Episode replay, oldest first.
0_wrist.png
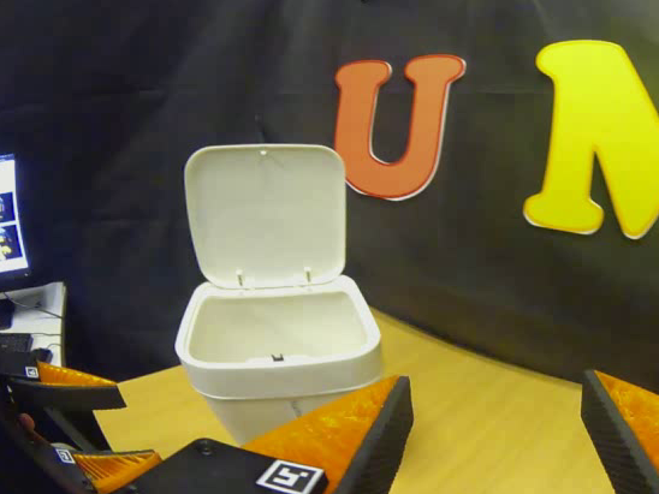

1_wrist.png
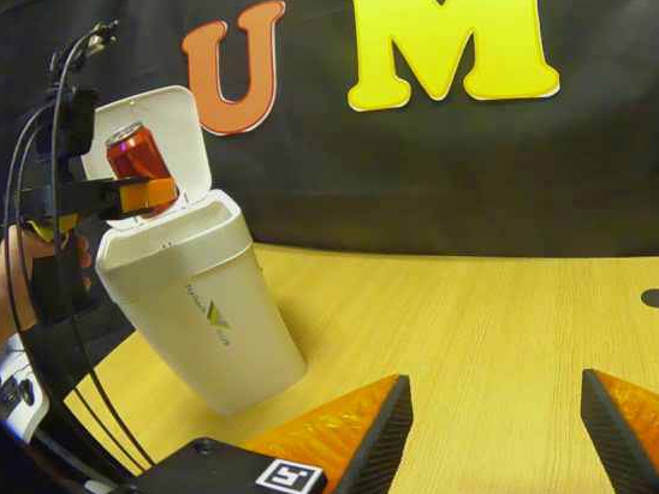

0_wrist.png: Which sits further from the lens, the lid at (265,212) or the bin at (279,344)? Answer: the bin
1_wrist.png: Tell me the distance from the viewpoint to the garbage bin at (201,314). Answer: Roughly 46.2 centimetres from the viewpoint.
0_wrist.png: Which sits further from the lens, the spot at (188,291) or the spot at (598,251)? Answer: I think the spot at (188,291).
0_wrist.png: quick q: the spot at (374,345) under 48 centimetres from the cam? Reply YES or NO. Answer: YES
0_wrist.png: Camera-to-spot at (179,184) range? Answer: Roughly 94.8 centimetres.
